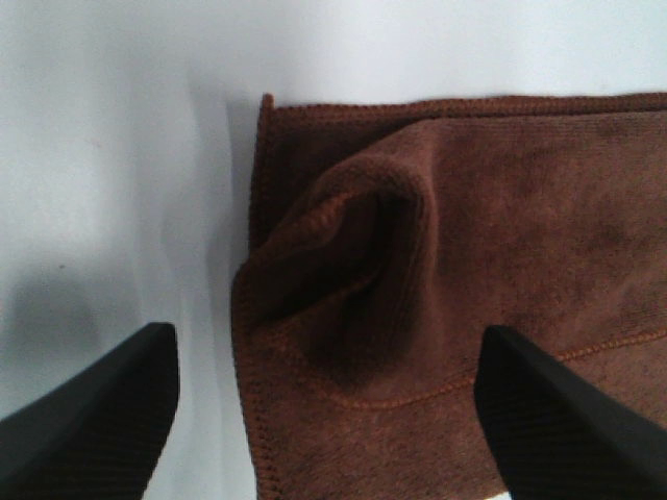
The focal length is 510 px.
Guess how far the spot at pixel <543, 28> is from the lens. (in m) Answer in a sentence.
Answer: The spot at pixel <543, 28> sits 0.169 metres from the camera.
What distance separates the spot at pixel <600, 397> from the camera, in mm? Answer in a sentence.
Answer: In this image, the depth of the spot at pixel <600, 397> is roughly 88 millimetres.
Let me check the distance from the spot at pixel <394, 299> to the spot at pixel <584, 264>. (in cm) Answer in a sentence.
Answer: The real-world distance between the spot at pixel <394, 299> and the spot at pixel <584, 264> is approximately 7.9 centimetres.
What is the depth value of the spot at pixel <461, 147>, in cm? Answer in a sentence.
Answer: From the lens, the spot at pixel <461, 147> is about 16.2 centimetres away.
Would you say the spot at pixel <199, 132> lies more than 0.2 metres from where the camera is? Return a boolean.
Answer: false
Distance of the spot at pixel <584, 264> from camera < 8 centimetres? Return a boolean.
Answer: false
